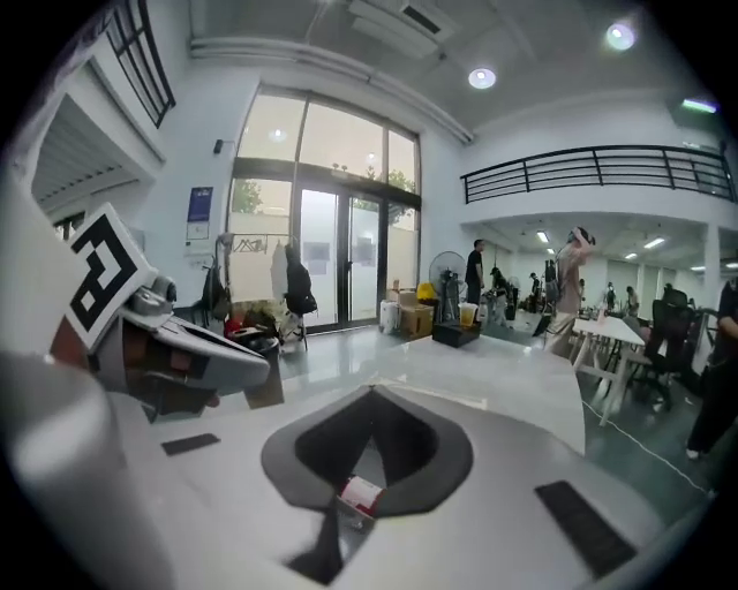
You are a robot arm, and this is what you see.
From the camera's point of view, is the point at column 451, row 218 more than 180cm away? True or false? true
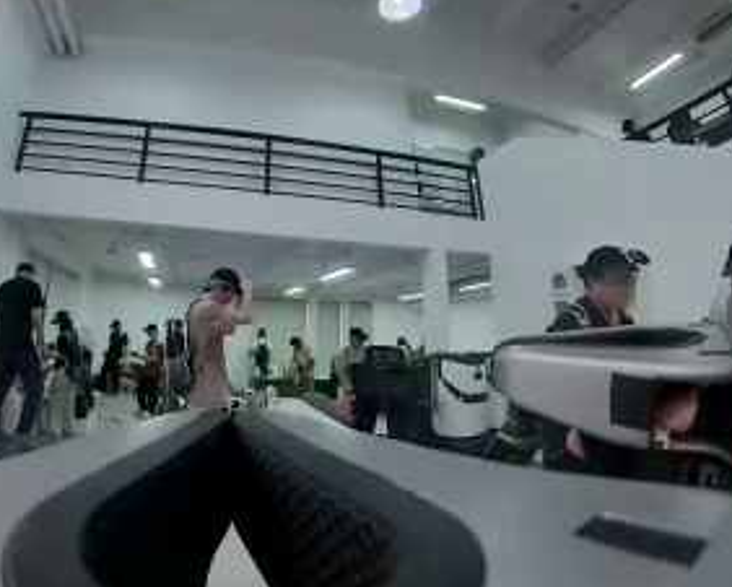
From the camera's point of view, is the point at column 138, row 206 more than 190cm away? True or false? true
